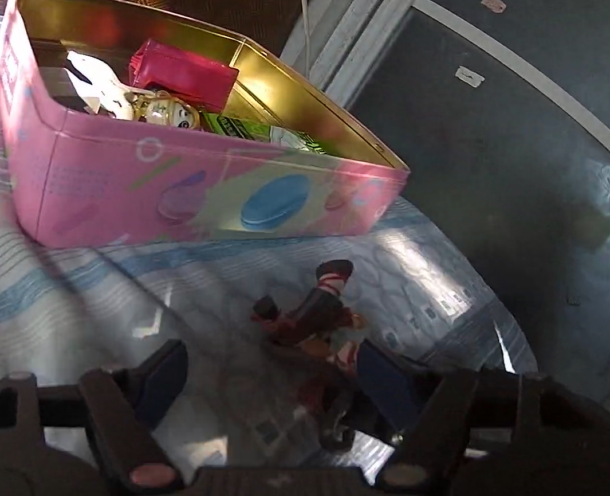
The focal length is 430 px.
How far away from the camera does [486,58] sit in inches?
19.76

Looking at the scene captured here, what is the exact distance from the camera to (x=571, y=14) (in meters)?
0.420

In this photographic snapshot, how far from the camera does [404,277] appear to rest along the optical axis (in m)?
0.343

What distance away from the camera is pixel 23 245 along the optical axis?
164 mm

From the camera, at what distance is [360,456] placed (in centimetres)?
18.3

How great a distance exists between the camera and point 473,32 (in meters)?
0.503

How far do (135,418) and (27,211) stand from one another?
5.74 inches

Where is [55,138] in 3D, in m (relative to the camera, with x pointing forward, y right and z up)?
(0.150, -0.101, 0.045)

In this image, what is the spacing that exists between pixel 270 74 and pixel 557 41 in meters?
0.381

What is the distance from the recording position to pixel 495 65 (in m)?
0.497

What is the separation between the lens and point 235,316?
212mm

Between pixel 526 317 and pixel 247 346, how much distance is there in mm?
474

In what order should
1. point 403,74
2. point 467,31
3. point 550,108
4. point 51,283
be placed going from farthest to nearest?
point 403,74 > point 467,31 > point 550,108 > point 51,283

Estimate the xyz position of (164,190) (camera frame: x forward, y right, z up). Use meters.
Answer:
(0.200, -0.068, 0.028)

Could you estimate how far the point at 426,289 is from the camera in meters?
0.350

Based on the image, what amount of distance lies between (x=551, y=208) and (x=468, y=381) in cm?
49.7

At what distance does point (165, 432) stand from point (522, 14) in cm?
60.6

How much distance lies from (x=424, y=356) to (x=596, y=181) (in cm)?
37.5

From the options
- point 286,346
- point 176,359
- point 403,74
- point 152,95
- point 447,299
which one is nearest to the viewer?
point 176,359

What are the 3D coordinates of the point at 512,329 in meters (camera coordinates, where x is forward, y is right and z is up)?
(0.417, 0.225, -0.087)

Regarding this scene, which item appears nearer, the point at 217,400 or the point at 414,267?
the point at 217,400

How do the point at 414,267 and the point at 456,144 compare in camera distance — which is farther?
the point at 456,144

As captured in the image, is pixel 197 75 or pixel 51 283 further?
pixel 197 75
